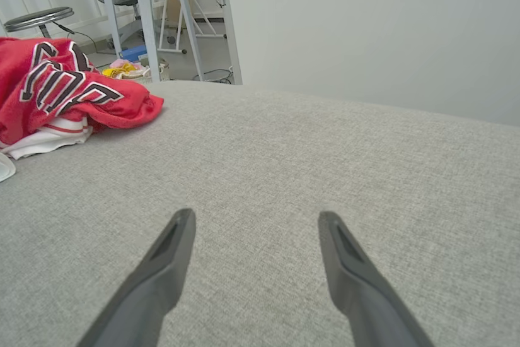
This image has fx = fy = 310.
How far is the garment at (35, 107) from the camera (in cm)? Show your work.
Real span ≈ 12.4 cm
Edge pixels: (5, 38), (54, 149)
Apparent span = √((54 − 5)² + (149 − 38)²) = 121 px
Depth = focal length × real span ÷ apparent span = 310 × 12.4 ÷ 121 = 31.8 cm
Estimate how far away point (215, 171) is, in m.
0.24
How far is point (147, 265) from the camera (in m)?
0.08
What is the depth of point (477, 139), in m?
0.23
